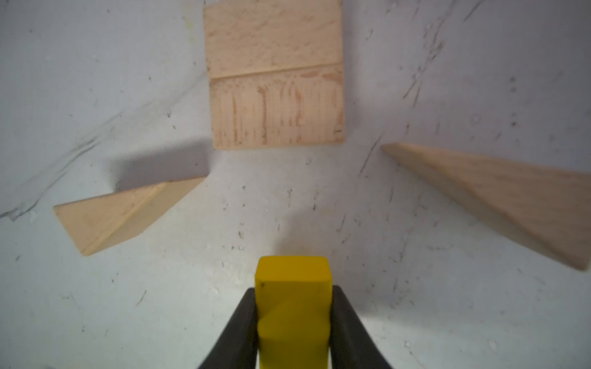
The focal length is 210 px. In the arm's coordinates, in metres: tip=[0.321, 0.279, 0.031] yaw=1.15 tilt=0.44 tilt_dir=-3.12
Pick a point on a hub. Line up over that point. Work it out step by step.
Hub: at (276, 76)
Going straight down, the gripper lands at: (293, 299)
Gap right in the image ≈ -0.009 m
Gap up in the image ≈ 0.093 m
Image right, in the arm's axes = (cos(yaw), sin(yaw)) = (cos(1.15), sin(1.15)) = (0.408, 0.913)
Image up, in the arm's axes = (-sin(yaw), cos(yaw)) = (-0.913, 0.408)
Move = gap right × image right + gap up × image up = -0.009 × (0.408, 0.913) + 0.093 × (-0.913, 0.408) = (-0.089, 0.030) m
New position = tip + move = (0.321, 0.279) + (-0.089, 0.030) = (0.232, 0.309) m
Length of the move = √((-0.089)² + 0.030²) = 0.094 m
Lined up already (within 0.02 m)? 0.094 ≥ 0.02, so no
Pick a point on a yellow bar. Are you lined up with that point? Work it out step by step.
Yellow bar: at (292, 274)
Going straight down, the gripper lands at: (293, 299)
Gap right in the image ≈ 0.002 m
Gap up in the image ≈ 0.018 m
Image right, in the arm's axes = (cos(yaw), sin(yaw)) = (cos(1.15), sin(1.15)) = (0.408, 0.913)
Image up, in the arm's axes = (-sin(yaw), cos(yaw)) = (-0.913, 0.408)
Move = gap right × image right + gap up × image up = 0.002 × (0.408, 0.913) + 0.018 × (-0.913, 0.408) = (-0.016, 0.009) m
New position = tip + move = (0.321, 0.279) + (-0.016, 0.009) = (0.305, 0.288) m
Length of the move = √((-0.016)² + 0.009²) = 0.018 m
Lined up (within 0.02 m)? 0.018 < 0.02, so yes
